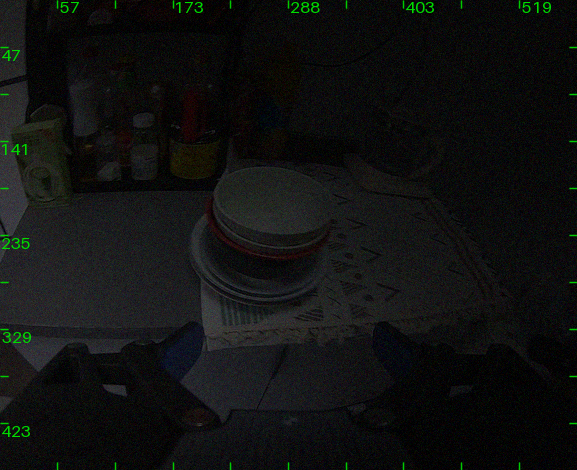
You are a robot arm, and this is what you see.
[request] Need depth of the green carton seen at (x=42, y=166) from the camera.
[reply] 39.1 centimeters
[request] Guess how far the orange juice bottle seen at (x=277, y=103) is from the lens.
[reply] 60.4 centimeters
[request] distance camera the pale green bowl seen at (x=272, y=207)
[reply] 43.7 centimeters
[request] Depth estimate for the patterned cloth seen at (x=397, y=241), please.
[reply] 57.5 centimeters
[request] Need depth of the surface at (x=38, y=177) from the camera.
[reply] 40.0 centimeters
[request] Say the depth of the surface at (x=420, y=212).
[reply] 68.9 centimeters
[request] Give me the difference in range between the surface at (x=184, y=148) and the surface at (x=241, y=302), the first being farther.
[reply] 14.2 centimeters
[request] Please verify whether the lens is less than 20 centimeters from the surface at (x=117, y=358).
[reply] Yes
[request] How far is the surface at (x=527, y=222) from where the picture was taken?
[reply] 93.9 centimeters
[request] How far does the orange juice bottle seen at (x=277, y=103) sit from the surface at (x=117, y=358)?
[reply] 60.7 centimeters
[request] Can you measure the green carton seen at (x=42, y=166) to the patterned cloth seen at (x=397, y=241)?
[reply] 66.1 centimeters
